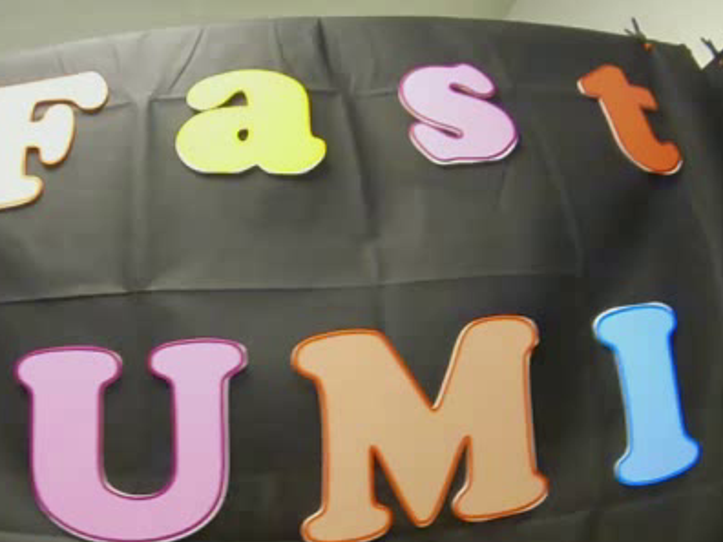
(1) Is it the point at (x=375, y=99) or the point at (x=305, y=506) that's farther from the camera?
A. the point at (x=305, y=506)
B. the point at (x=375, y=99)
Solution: B.
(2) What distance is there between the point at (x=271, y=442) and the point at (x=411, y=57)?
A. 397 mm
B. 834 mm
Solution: B.
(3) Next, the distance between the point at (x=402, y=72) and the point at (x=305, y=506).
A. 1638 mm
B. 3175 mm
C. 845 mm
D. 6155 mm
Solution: C.
